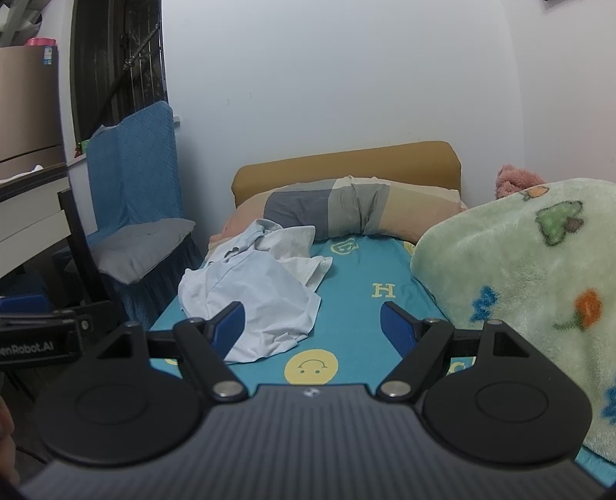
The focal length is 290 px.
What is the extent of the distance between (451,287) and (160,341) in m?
0.386

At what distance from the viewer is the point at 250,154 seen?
1.118 meters

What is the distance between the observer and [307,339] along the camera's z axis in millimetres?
396

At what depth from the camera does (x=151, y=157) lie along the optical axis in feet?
3.214

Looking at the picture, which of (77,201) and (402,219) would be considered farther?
(77,201)

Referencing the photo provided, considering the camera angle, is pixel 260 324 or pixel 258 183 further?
pixel 258 183

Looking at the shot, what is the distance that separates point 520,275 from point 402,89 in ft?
2.931

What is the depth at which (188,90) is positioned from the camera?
105.7 cm

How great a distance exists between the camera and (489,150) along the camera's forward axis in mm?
953

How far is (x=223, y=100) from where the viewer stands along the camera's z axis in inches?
41.46

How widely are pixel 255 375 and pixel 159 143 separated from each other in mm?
971

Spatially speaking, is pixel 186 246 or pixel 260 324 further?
pixel 186 246

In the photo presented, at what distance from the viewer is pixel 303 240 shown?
588 millimetres

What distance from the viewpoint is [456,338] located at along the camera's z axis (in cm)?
8.2

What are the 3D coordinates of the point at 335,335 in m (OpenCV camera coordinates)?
(0.034, 0.141, 0.398)

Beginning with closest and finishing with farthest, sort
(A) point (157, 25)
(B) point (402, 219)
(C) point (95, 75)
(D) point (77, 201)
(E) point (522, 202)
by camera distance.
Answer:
(E) point (522, 202), (B) point (402, 219), (A) point (157, 25), (C) point (95, 75), (D) point (77, 201)

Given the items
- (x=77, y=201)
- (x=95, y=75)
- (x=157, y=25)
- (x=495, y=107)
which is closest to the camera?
(x=495, y=107)

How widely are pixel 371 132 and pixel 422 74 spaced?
0.317m

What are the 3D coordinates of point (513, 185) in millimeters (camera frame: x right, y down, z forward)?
(577, -151, 662)

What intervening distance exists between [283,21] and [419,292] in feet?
3.584

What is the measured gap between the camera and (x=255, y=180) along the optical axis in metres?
1.004

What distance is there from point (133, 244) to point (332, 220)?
2.205 feet

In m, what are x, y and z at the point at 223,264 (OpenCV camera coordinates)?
(-0.152, 0.044, 0.467)
